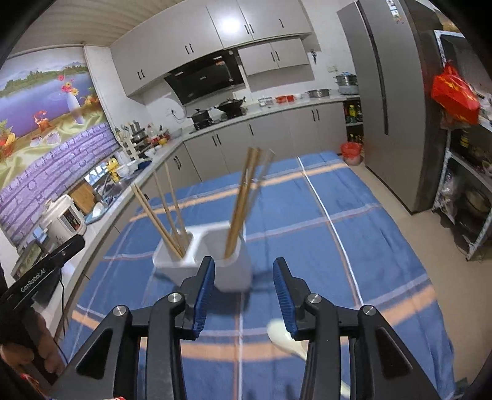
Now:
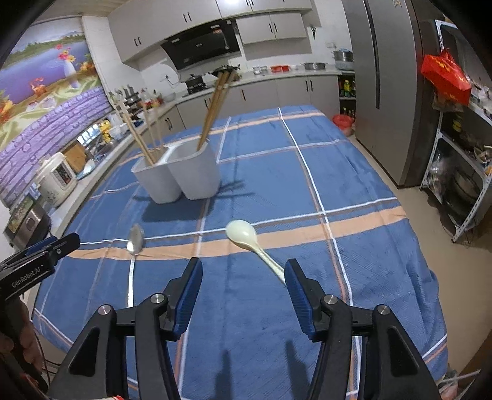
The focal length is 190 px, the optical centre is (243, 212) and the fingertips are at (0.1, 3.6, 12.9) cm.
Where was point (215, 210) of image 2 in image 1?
[252, 306]
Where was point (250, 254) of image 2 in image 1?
[295, 359]
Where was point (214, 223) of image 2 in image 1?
[253, 323]
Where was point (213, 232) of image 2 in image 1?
[254, 335]
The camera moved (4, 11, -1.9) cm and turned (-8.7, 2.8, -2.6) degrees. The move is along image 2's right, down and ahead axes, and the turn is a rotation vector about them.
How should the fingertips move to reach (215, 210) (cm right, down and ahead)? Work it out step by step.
Match in image 1: (252, 306)
Lens distortion: too large to triangulate
Depth ≈ 31.0 cm
Right of the camera ≈ -4.6 cm
Down from the camera ≈ -0.5 cm
Offset = (right, down, depth) - fingertips = (-4.6, -0.5, 31.0) - (0.1, 3.6, 12.9) = (-4.7, -4.1, 18.1) cm
Between the fingers? no
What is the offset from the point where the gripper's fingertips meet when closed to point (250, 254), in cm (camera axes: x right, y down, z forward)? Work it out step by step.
Match in image 1: (295, 359)
Lens distortion: too large to triangulate
Depth ≈ 23.7 cm
Right of the camera = (x - centre x) × depth / focal length = (250 - 243) × 23.7 / 190 = 0.9 cm
Down from the camera = (y - centre y) × depth / focal length = (254 - 212) × 23.7 / 190 = 5.2 cm
Offset = (right, down, depth) - fingertips = (0.9, 5.2, 23.7) - (0.1, 3.6, 12.9) = (0.8, 1.6, 10.8) cm
Between the fingers? no
